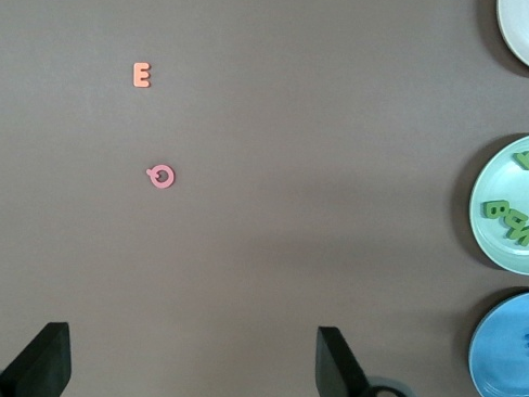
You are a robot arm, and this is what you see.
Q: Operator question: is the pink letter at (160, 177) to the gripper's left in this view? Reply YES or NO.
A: YES.
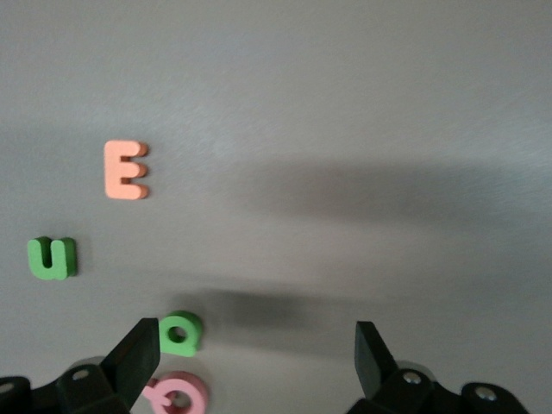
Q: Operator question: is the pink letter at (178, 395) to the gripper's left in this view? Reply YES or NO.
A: YES.
